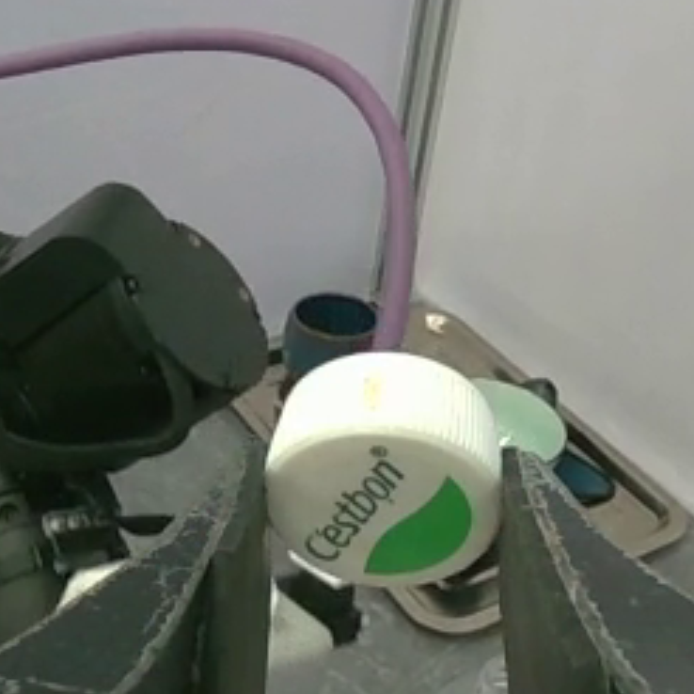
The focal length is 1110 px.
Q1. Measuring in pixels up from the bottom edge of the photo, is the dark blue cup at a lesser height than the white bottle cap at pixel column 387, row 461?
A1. No

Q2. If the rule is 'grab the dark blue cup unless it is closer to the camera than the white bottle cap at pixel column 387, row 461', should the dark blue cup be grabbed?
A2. Yes

